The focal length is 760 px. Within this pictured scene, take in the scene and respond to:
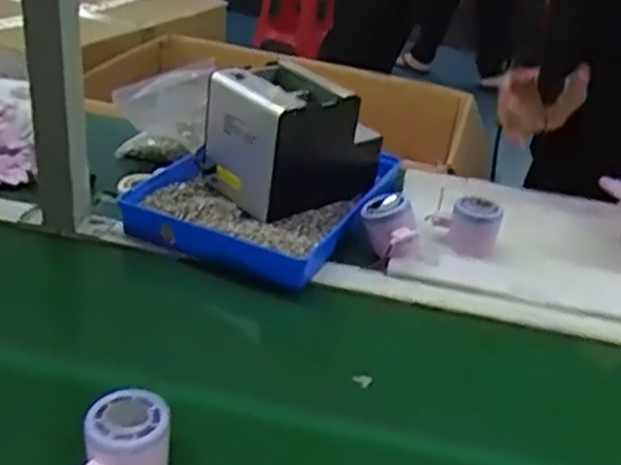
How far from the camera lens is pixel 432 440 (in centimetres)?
69.3

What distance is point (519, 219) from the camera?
2.966 feet

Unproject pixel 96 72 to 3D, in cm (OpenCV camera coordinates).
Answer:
(-37.2, -28.0, 133.0)

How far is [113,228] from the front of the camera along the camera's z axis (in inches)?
32.89

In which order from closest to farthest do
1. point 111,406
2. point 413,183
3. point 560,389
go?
point 111,406 → point 560,389 → point 413,183

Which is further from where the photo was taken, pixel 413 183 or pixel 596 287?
pixel 413 183

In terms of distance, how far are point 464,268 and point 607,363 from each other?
179 millimetres

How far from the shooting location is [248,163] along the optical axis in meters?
0.852

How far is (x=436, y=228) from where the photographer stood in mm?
867

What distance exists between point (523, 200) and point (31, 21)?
0.590 meters

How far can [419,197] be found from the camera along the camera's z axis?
94.3 cm

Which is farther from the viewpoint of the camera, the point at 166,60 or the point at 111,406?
the point at 166,60

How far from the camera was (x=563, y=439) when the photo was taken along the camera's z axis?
0.738 metres

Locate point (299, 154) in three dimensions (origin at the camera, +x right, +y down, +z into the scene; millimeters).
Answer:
(-12, -86, 838)

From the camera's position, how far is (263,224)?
0.852 meters

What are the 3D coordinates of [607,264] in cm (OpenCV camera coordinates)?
(33.4, 3.6, 84.1)

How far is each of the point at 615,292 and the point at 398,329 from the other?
0.837 ft

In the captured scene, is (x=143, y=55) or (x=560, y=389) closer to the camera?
(x=560, y=389)

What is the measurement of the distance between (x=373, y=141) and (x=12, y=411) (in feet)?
2.412

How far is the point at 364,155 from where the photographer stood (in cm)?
90.9

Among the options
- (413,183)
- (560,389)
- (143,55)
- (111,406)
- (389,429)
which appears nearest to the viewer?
(111,406)

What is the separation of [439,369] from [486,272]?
0.503ft

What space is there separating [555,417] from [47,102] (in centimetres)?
59.1
